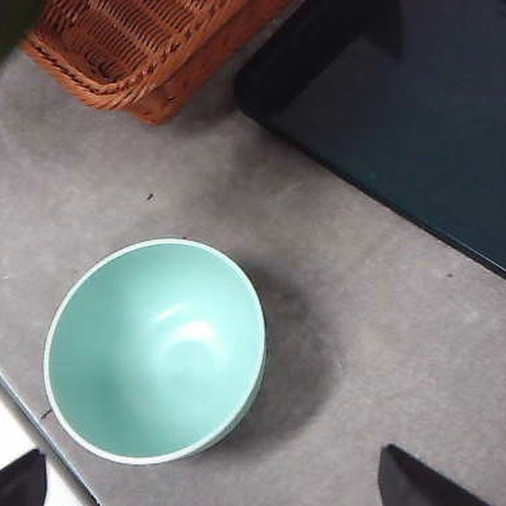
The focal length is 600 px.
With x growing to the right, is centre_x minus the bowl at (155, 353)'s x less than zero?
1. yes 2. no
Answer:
2
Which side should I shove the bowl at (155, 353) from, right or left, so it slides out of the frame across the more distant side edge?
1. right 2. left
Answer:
2
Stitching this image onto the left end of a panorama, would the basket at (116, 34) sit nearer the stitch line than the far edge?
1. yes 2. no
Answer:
2
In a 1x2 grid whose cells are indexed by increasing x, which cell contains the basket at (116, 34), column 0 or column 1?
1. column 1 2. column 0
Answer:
2
